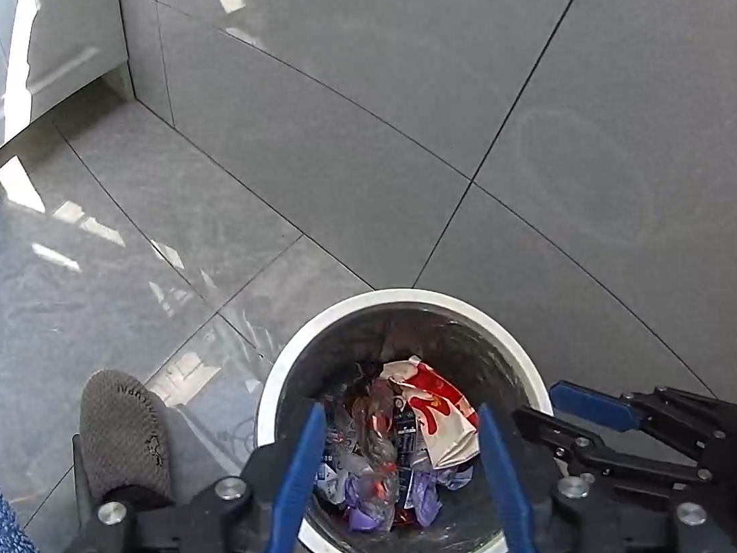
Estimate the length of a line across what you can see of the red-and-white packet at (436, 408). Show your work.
Physical size ≈ 12.5 cm
Endpoints: (408, 359), (466, 460)
Apparent size = √((466 − 408)² + (460 − 359)²) = 116 px
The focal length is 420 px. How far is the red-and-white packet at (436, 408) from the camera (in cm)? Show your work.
Depth = focal length × physical size ÷ apparent size = 420 × 12.5 ÷ 116 = 45.3 cm
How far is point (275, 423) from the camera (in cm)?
29.0
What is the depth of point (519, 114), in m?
0.31
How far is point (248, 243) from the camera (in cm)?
65.4
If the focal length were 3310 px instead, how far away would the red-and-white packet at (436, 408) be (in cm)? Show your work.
Depth = focal length × physical size ÷ apparent size = 3310 × 12.5 ÷ 116 = 356.7 cm
